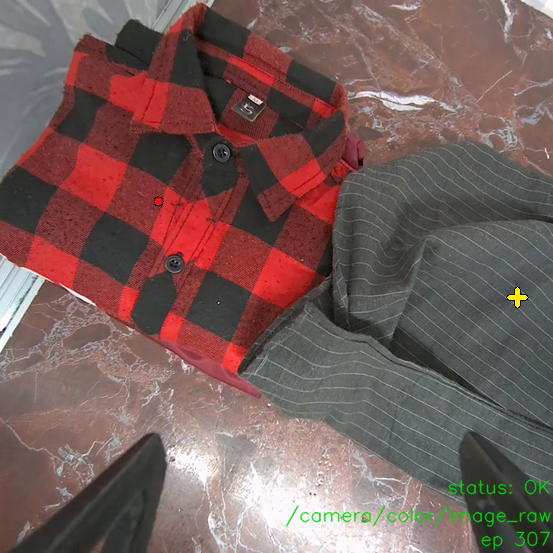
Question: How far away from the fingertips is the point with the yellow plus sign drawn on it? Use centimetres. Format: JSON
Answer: {"value_cm": 28.0}

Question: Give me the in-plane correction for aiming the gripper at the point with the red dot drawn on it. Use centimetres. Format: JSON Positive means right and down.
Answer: {"right_cm": -10.9, "down_cm": -3.1}

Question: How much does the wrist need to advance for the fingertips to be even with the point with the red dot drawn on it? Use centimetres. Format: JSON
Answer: {"value_cm": 16.5}

